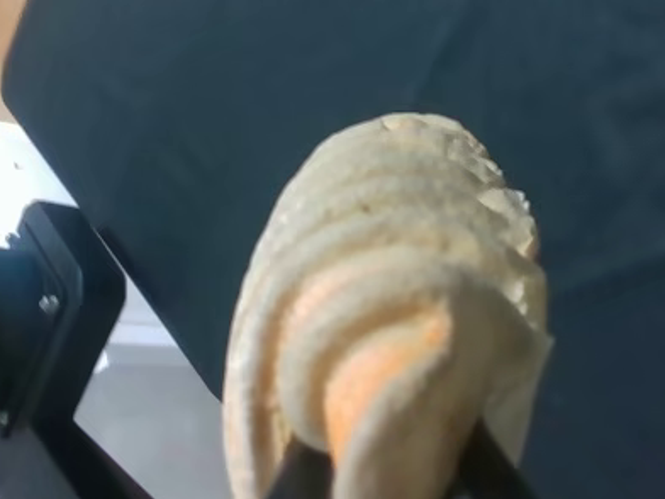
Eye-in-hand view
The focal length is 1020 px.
What distance is the spot at pixel [363, 95] from the camera at (cm)? Answer: 42.7 cm
Could you figure out which of the spot at pixel [623, 452] and the spot at pixel [221, 299] is farther away? Answer: The spot at pixel [221, 299]
How far is the spot at pixel [452, 36] from where the picture was taken (cm)? Answer: 39.5 cm
Which of the spot at pixel [217, 90] and the spot at pixel [506, 170] is at the greater distance from the camera? Answer: The spot at pixel [217, 90]
For this image, determine the depth of the spot at pixel [97, 117]. (in cm) Answer: 59.4 cm
What is the Euclidean distance between the spot at pixel [623, 452] and the spot at pixel [97, 117] (cm)? Answer: 38.5 cm
